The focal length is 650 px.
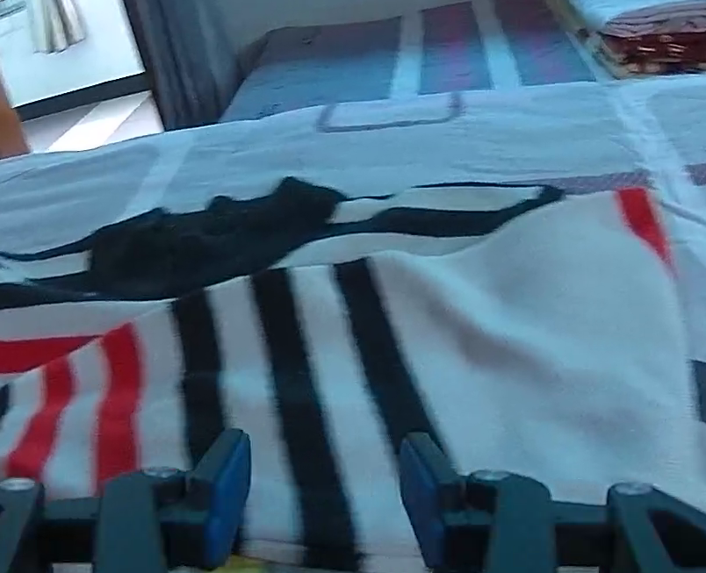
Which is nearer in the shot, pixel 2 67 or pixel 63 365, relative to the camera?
pixel 63 365

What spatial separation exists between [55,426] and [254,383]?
9.0 centimetres

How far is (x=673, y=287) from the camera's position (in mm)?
258

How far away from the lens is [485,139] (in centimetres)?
40.7

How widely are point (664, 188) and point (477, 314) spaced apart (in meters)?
0.151

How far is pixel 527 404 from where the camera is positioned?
0.742 ft

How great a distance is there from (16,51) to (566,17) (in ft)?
9.763

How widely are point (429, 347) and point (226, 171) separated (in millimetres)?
235

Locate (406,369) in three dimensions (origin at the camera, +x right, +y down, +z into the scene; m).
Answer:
(0.021, 0.033, 0.254)

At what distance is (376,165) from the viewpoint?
0.403 m

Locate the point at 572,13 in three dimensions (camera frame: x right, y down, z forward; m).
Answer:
(0.529, -0.656, 1.418)

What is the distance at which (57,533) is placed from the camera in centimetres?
8.4

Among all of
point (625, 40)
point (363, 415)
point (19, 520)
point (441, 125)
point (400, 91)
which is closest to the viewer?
point (19, 520)

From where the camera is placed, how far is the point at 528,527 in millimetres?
81

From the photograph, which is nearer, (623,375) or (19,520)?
(19,520)

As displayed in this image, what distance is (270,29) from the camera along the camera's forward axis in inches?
70.25

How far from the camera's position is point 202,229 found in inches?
14.53

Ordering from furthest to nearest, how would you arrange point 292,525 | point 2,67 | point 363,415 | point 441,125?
1. point 2,67
2. point 441,125
3. point 363,415
4. point 292,525

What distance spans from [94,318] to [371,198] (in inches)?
6.36

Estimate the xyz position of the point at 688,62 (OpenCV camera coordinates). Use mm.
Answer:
(637, -424, 1073)

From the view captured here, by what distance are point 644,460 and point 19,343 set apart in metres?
0.297

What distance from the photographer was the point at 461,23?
5.184 ft

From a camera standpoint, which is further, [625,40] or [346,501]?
[625,40]
